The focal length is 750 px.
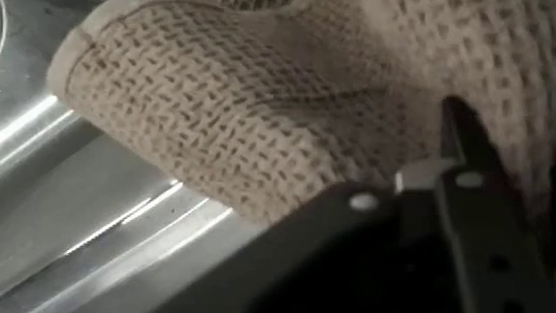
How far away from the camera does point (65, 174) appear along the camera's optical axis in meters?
0.468

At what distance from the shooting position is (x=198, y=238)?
376 mm

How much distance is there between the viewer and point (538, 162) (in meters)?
0.134

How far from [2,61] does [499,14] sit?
0.402 meters

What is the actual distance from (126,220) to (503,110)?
271 mm

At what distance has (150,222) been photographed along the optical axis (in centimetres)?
37.6

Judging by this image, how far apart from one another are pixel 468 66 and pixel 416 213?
1.43 inches

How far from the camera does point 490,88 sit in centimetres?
13.9

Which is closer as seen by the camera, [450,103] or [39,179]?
[450,103]

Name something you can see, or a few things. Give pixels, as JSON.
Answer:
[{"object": "cloth", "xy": [273, 85]}]

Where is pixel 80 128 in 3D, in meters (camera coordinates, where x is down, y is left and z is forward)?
(-0.018, 0.117, 0.468)

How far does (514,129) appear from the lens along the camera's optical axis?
0.136 m

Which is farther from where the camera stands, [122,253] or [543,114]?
[122,253]

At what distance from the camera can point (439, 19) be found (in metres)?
0.144

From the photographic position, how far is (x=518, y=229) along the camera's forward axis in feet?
0.336

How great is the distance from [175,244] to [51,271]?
0.239 ft

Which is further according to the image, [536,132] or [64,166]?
[64,166]

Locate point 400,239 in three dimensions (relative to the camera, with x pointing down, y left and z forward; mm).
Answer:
(13, -19, 118)
